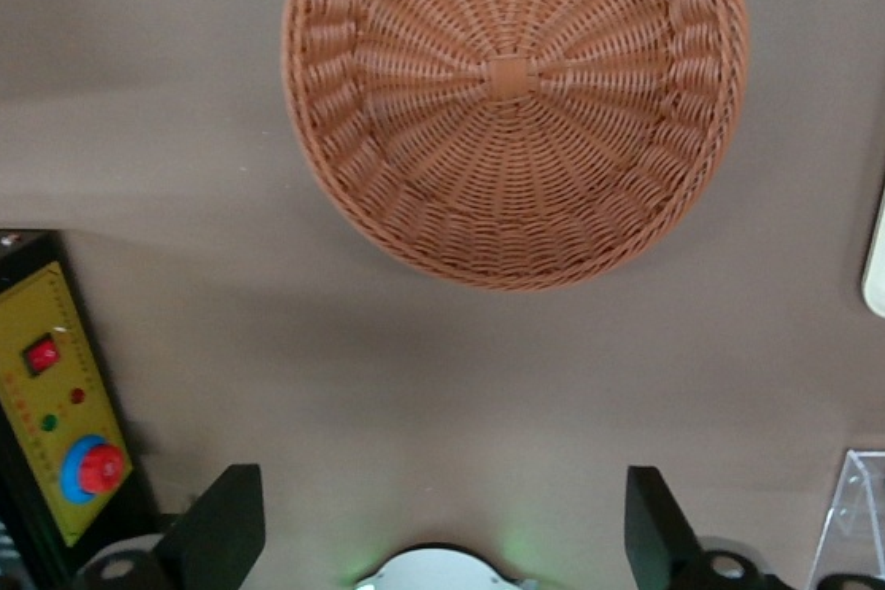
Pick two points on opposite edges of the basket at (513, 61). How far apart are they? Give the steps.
Actual size ~ 29.0 cm
Edge pixels: (286, 88), (742, 88)
Size in the image = 742 - 286 = 456 px
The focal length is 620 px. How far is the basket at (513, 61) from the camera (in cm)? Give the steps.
Distance = focal length * actual size / size in the image = 620 * 29.0 / 456 = 39.4 cm
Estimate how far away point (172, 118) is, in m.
0.467
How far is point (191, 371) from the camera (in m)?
0.573
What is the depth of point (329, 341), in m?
0.550
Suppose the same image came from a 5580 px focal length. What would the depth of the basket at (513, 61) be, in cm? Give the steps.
Distance = focal length * actual size / size in the image = 5580 * 29.0 / 456 = 354.9 cm
